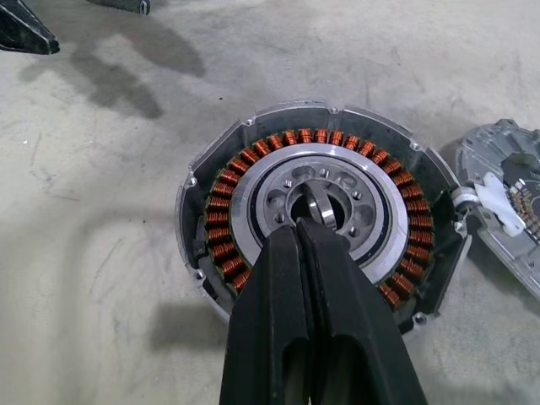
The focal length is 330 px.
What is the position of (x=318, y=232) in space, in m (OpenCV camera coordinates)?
(0.013, 0.008, 0.085)

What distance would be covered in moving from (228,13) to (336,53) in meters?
0.08

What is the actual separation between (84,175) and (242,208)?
88mm

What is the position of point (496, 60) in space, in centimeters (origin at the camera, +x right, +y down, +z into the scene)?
(13.5, -8.4, 19.5)

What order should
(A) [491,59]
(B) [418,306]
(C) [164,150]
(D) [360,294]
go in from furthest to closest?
1. (A) [491,59]
2. (C) [164,150]
3. (B) [418,306]
4. (D) [360,294]

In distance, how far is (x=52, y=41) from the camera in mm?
123

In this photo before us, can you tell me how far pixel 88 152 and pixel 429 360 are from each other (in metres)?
0.17

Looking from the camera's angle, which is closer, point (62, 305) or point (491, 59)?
point (62, 305)

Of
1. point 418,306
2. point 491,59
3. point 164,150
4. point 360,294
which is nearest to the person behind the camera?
point 360,294

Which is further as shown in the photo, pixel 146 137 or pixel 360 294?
pixel 146 137

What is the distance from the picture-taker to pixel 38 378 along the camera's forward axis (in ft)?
0.37

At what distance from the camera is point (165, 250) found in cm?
13.6

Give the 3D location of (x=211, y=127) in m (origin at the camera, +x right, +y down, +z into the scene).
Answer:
(-0.028, -0.038, 0.170)

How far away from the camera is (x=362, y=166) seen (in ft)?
0.42

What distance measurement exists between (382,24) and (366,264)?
0.17 meters

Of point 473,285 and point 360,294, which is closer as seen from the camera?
point 360,294

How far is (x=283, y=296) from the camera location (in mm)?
64

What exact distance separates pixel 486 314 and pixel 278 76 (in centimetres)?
15.0

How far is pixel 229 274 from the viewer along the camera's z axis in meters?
0.11

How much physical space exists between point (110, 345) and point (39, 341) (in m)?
0.03

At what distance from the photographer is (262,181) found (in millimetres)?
119

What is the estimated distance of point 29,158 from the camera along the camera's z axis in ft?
0.52

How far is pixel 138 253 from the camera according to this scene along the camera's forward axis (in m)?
0.14
